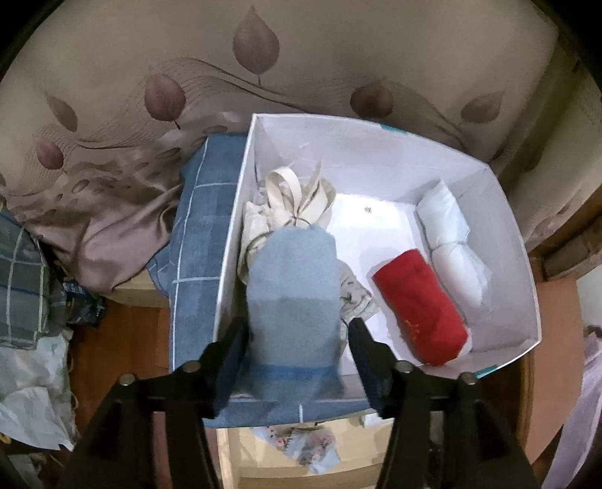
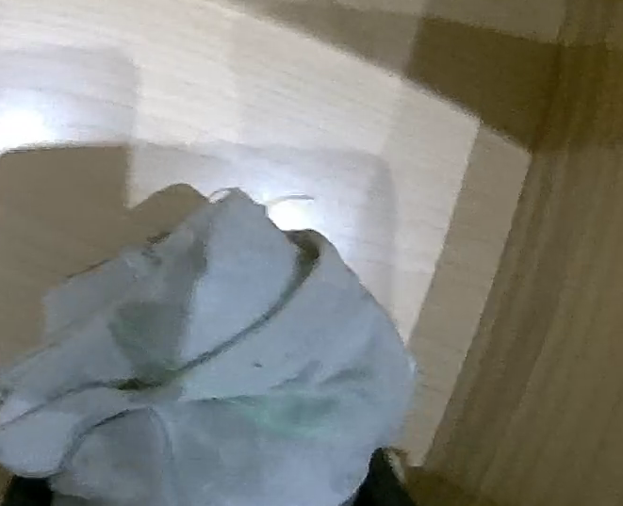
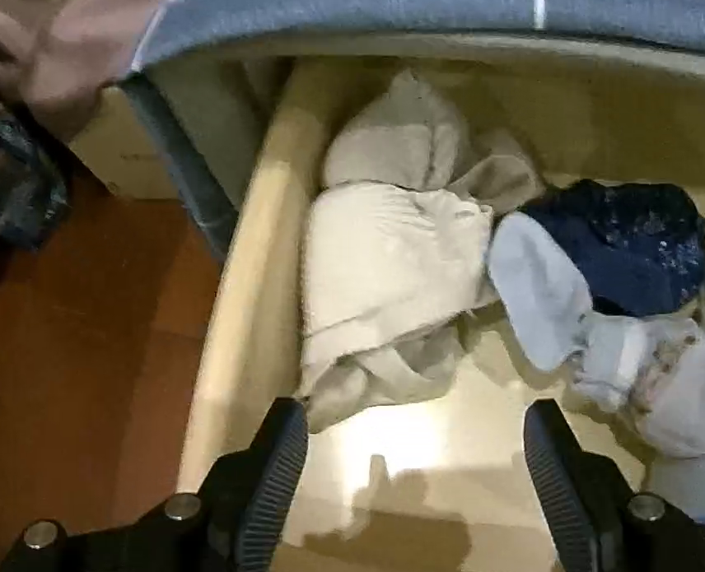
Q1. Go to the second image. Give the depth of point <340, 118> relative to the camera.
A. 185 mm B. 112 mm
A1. B.

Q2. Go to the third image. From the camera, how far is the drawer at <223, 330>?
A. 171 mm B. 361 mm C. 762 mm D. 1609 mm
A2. A.

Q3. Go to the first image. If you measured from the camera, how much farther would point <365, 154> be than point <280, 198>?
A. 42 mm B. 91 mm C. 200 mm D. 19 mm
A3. A.

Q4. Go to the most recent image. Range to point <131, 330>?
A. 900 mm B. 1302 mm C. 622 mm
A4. C.

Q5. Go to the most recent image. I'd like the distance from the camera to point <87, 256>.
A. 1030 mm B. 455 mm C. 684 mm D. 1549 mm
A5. C.

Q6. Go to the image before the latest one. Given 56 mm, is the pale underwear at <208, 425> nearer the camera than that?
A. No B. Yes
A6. A.

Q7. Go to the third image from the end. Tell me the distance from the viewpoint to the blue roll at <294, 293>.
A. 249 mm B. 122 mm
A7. B.

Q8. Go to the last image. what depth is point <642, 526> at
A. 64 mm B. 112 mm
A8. A.

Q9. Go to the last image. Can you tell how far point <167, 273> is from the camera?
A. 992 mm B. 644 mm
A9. B.

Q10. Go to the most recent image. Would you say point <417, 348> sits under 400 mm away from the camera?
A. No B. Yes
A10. B.

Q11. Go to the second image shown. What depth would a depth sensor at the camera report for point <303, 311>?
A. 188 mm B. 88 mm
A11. B.

